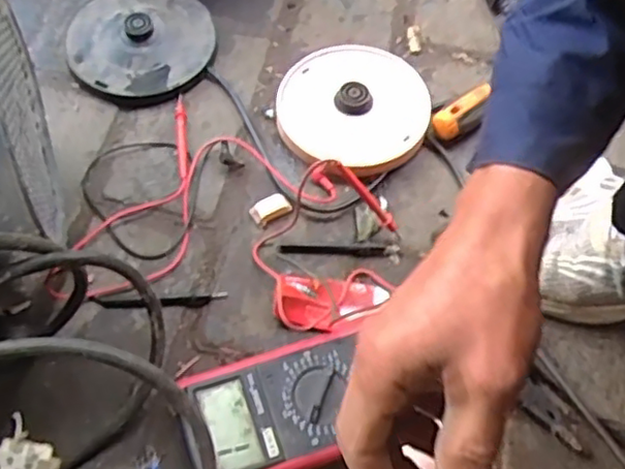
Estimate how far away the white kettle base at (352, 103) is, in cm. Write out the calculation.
Opposite edges: (274, 111), (431, 111)
True size ≈ 14.7 cm
Size in pixels = 431 - 274 = 157 px
Focal length ≈ 680 px
Depth = focal length * true size / size in pixels = 680 * 14.7 / 157 = 63.7 cm
